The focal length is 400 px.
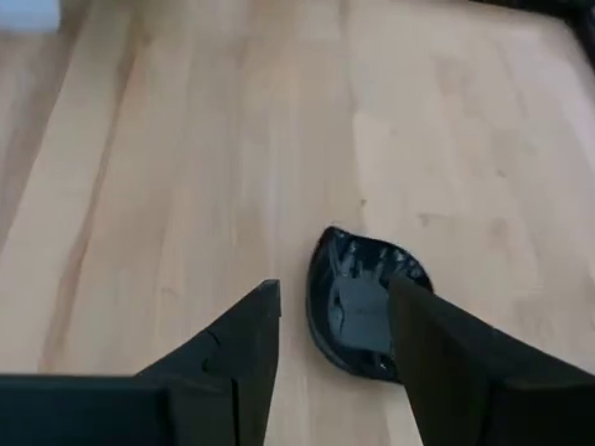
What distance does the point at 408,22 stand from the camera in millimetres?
433

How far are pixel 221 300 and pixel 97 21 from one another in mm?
273

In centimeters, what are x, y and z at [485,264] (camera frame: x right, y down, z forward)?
(14.2, 3.1, 30.4)

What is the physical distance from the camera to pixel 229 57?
0.354 metres

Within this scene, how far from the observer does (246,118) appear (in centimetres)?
32.5

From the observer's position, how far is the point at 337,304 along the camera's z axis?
0.234 m

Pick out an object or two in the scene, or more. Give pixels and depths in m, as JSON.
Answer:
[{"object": "plate", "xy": [365, 304], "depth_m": 0.237}]

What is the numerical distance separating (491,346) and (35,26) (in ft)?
1.290

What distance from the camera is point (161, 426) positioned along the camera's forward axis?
0.118ft

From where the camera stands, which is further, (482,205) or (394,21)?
(394,21)

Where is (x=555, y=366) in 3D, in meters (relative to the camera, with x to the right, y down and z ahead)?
(0.040, 0.022, 0.062)

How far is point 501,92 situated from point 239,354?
0.434 meters

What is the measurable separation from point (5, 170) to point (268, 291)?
0.838 ft

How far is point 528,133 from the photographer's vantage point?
386 millimetres

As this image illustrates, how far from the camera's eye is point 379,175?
1.063 feet

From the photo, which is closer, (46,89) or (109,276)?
(109,276)

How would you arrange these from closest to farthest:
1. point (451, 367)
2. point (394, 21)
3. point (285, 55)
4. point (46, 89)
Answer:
1. point (451, 367)
2. point (46, 89)
3. point (285, 55)
4. point (394, 21)

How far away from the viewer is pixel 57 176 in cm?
26.7
